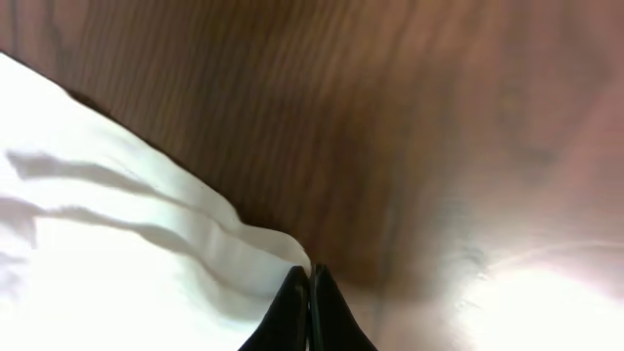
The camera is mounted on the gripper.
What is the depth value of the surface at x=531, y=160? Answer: 96 mm
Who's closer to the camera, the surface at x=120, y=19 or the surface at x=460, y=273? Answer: the surface at x=460, y=273
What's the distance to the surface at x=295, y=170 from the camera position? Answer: 114 mm
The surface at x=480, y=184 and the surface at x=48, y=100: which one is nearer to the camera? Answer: the surface at x=480, y=184
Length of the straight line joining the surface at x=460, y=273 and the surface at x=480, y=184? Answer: 30 mm
